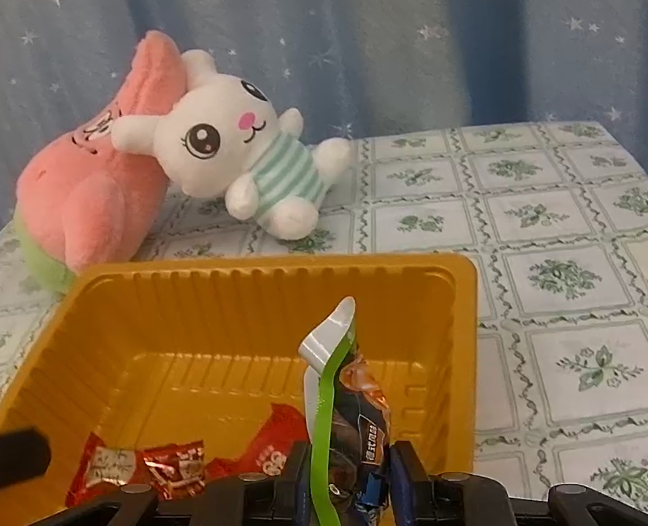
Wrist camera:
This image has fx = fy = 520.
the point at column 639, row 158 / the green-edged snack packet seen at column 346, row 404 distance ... 65.0cm
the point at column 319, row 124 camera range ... 70.8cm
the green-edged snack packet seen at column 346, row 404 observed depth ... 13.0cm
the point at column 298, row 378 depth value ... 32.8cm
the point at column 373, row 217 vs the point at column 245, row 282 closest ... The point at column 245, row 282
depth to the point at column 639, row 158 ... 60.4cm
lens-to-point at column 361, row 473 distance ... 12.1cm
